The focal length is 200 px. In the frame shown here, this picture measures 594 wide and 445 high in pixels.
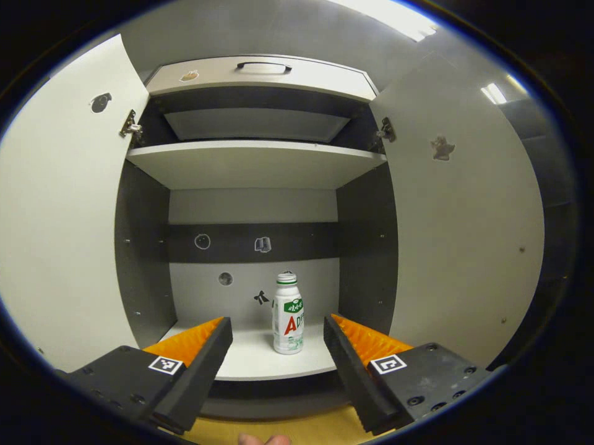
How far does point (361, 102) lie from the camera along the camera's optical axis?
35.6 centimetres

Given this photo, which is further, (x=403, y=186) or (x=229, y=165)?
(x=229, y=165)

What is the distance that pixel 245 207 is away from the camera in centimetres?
51.3

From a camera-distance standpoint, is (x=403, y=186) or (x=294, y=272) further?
(x=294, y=272)

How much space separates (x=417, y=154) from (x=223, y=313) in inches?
23.90

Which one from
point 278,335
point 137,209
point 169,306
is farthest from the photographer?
point 169,306

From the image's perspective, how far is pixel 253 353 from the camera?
32.5cm

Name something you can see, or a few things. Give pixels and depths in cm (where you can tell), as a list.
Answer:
- white bottle (288, 315): 33.5 cm
- dark handle (261, 65)

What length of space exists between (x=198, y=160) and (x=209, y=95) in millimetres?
168

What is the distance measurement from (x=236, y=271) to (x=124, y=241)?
11.86 inches

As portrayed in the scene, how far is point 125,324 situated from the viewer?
0.175m

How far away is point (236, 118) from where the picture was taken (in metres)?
0.420

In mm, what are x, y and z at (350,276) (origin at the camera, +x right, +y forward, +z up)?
(146, 500, -163)

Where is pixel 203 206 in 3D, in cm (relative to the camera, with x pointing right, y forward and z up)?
(-24.9, 48.4, 4.9)

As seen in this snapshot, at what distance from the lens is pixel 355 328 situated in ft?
0.384

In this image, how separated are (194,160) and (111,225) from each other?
0.202 meters

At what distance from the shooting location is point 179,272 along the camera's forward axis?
0.446m

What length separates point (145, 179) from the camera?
319 millimetres
